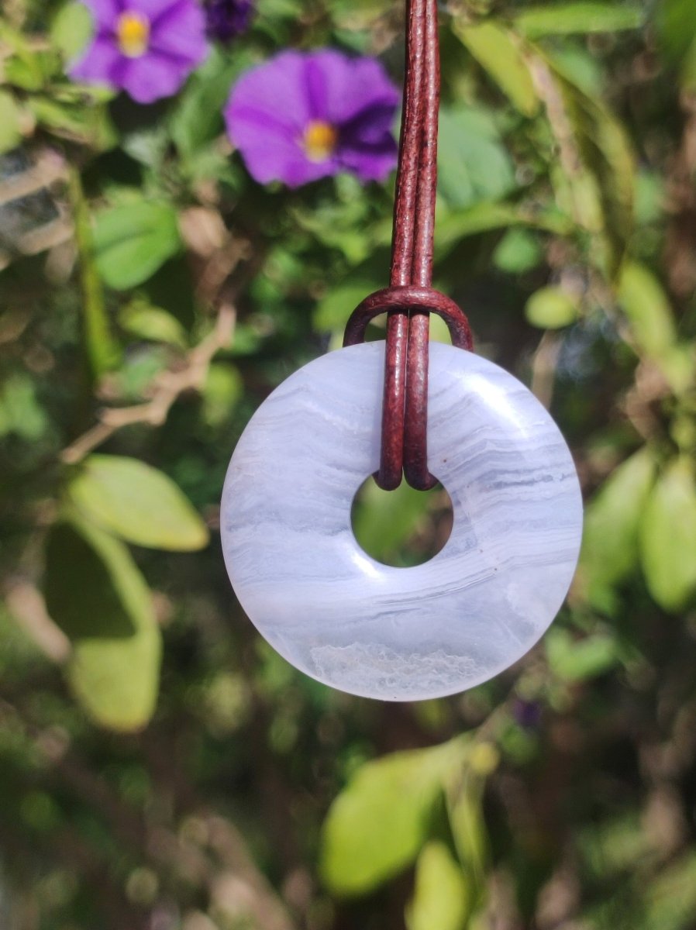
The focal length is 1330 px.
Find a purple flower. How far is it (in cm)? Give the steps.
Location: (315, 118)
Opposite edges: (225, 118), (393, 118)
Span in pixels = 393 - 225 = 168 px
True span ~ 2.6 cm
Distance = focal length * true span / span in pixels = 1330 * 2.6 / 168 = 20.6 cm
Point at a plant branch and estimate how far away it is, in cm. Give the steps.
Location: (161, 390)
Opposite edges: (66, 463), (236, 318)
Span in pixels = sqrt((236 - 66)**2 + (463 - 318)**2) = 223 px
True span ~ 3.7 cm
Distance = focal length * true span / span in pixels = 1330 * 3.7 / 223 = 22.1 cm
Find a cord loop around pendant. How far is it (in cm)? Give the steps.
Location: (407, 373)
Opposite edges: (395, 487), (408, 284)
Span in pixels = sqrt((408 - 395)**2 + (487 - 284)**2) = 203 px
True span ~ 2.2 cm
Distance = focal length * true span / span in pixels = 1330 * 2.2 / 203 = 14.4 cm
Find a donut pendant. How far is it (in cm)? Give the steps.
Location: (369, 594)
Opposite edges: (221, 521), (580, 535)
Span in pixels = sqrt((580 - 221)**2 + (535 - 521)**2) = 359 px
True span ~ 4.0 cm
Distance = focal length * true span / span in pixels = 1330 * 4.0 / 359 = 14.8 cm
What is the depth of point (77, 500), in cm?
19.2
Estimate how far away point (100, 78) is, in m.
0.204
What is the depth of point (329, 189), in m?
0.221
